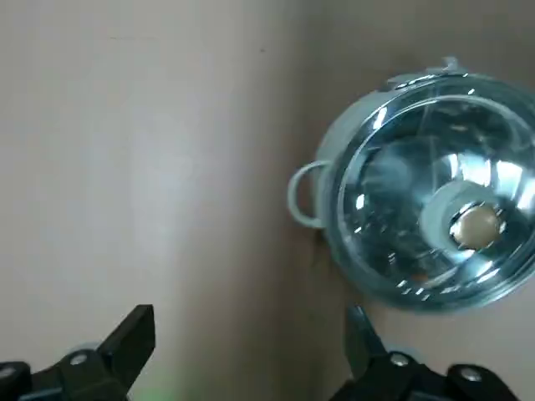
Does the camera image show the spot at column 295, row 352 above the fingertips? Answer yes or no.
no

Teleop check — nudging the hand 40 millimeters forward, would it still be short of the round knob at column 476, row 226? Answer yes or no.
yes

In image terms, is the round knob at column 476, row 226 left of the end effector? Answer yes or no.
no

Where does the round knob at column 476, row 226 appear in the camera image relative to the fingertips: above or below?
above

